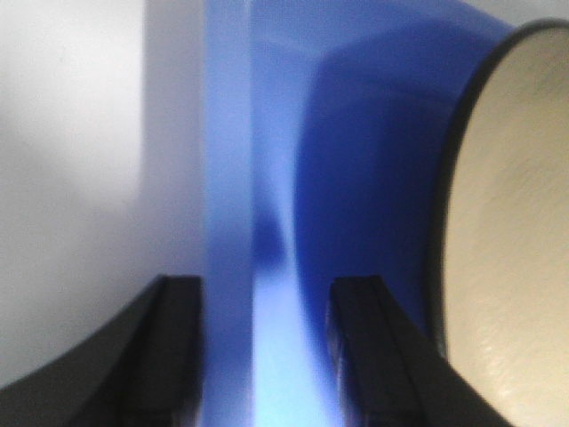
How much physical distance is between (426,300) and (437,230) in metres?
0.02

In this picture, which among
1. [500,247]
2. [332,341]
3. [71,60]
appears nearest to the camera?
[332,341]

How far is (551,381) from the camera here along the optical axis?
174mm

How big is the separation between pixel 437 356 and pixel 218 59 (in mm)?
108

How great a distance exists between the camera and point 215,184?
13.6cm

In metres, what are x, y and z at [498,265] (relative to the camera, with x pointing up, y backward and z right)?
(-0.028, -0.172, 0.087)

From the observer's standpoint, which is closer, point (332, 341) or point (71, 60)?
point (332, 341)

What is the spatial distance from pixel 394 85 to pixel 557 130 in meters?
0.07

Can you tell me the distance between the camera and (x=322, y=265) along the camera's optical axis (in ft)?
0.53

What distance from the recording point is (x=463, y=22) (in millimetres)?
206

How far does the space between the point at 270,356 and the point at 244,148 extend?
72 mm

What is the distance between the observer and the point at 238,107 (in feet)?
0.46

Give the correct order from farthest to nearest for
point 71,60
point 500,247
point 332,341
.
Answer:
point 500,247 > point 71,60 > point 332,341

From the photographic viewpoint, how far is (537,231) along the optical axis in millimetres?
185

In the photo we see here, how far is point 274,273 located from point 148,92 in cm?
7.6

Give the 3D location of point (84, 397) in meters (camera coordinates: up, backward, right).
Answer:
(-0.028, -0.062, -0.026)

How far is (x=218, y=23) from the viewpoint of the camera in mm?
150

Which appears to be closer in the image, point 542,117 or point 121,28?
point 121,28

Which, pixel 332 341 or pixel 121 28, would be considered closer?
pixel 332 341

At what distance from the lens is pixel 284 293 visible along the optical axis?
0.16 metres

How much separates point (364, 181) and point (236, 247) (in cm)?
6.4

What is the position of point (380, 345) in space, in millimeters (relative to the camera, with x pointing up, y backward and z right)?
(-28, -81, 20)

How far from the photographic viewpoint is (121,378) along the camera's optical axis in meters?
0.07
